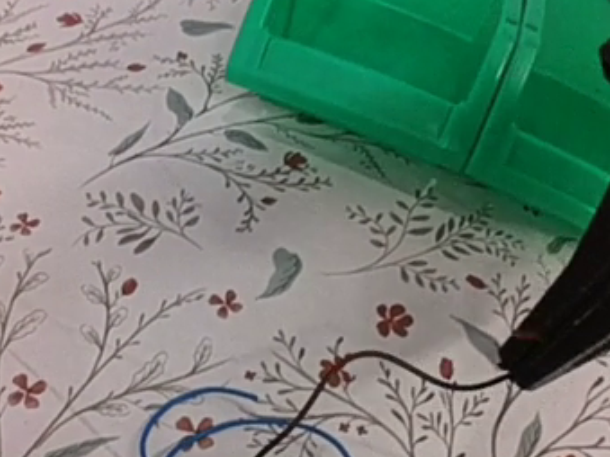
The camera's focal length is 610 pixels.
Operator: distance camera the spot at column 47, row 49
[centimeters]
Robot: 31.4 centimeters
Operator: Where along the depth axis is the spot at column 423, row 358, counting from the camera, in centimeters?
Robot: 23.8 centimeters
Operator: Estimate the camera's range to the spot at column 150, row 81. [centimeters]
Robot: 31.1 centimeters
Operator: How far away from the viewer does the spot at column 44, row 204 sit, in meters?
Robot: 0.249 meters
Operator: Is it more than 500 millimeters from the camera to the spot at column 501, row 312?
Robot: no
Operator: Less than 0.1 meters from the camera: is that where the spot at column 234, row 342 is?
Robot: no
